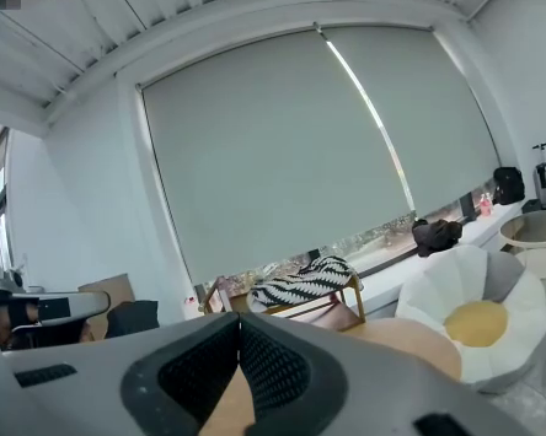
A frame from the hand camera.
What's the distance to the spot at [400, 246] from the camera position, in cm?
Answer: About 150.0 cm.
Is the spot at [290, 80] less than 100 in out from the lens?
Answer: Yes.
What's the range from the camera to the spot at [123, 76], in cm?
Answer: About 106.8 cm.
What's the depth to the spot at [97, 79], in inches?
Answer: About 39.4 in.
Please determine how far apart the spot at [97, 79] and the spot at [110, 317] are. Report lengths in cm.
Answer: About 199.9 cm.
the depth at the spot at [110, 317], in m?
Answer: About 0.681 m.
